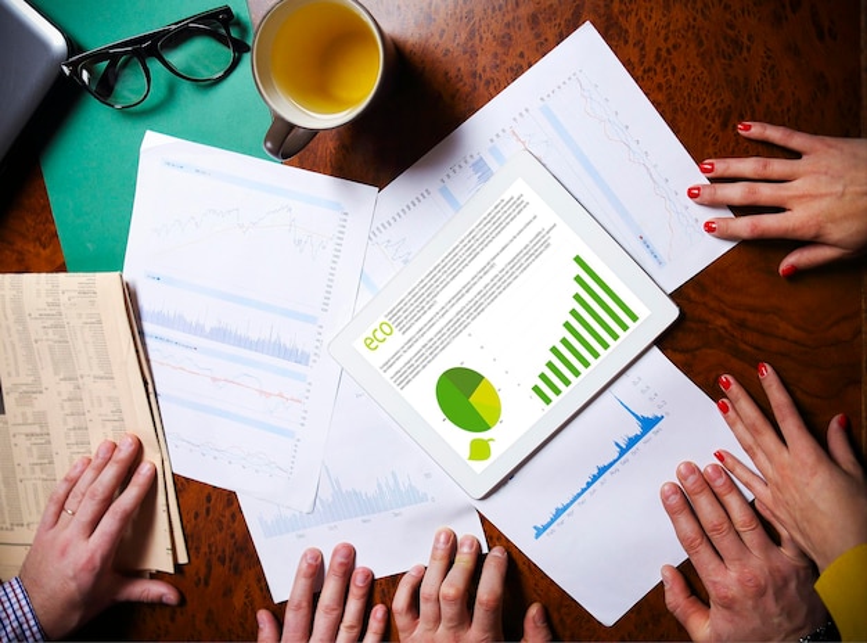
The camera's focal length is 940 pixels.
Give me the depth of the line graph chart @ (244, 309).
80.1 cm.

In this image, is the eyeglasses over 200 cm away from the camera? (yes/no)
No.

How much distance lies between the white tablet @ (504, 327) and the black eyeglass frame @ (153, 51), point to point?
37.5 cm.

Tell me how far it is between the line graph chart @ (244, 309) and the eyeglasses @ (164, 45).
23.3 cm.

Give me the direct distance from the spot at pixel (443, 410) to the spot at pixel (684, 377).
20.2 cm.

